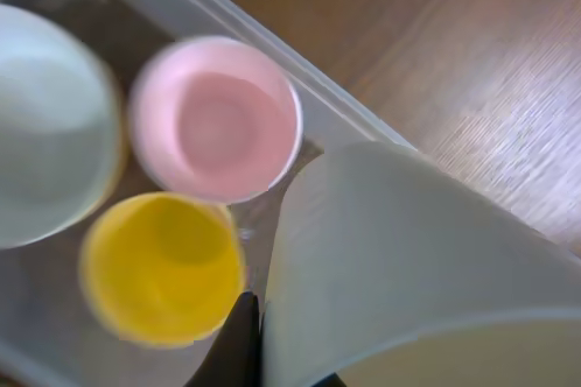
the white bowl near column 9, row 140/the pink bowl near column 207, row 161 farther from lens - the white bowl
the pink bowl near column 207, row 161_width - 8.1 centimetres
